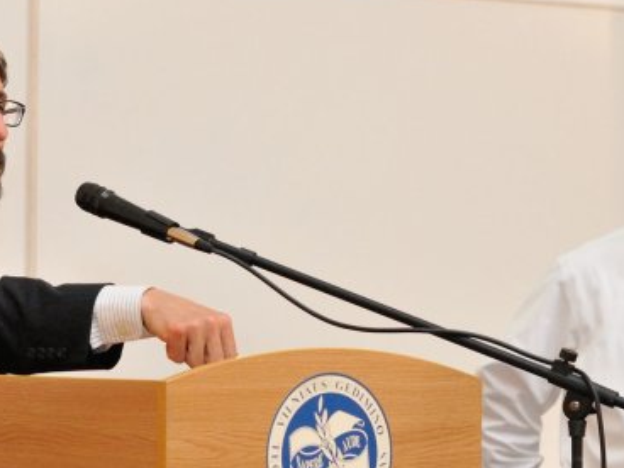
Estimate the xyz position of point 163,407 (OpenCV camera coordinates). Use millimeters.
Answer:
(-193, 226, 3685)

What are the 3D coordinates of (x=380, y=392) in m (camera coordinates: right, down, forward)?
(0.10, 0.23, 4.03)

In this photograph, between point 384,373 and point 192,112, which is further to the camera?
point 192,112

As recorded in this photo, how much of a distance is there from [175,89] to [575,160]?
1423 millimetres

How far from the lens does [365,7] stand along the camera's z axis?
8182 millimetres

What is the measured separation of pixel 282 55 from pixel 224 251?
13.1ft

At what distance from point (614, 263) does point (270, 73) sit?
5.39 ft

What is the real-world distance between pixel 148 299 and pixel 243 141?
3.81m

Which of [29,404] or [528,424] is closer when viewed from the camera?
[29,404]

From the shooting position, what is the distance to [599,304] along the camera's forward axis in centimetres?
656

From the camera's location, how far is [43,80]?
7.48m

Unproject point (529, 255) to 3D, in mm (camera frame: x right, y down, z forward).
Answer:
(651, 63, 8449)

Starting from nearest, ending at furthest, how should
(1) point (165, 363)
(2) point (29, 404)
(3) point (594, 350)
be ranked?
(2) point (29, 404), (3) point (594, 350), (1) point (165, 363)

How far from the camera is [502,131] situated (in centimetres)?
843

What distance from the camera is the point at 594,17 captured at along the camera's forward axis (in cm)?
868

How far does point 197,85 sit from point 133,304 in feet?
12.3

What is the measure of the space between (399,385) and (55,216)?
351cm

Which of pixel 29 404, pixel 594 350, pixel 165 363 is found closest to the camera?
pixel 29 404

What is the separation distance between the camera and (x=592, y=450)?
6.30m

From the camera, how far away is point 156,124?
7723 mm

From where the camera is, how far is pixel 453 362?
8.18 m

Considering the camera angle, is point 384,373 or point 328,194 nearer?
point 384,373

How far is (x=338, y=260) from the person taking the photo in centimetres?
806
